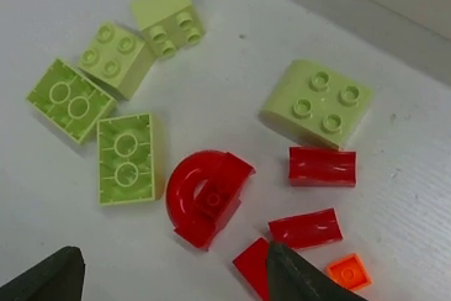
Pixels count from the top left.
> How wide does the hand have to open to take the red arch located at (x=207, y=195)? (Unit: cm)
3.8
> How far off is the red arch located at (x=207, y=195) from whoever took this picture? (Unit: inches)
9.6
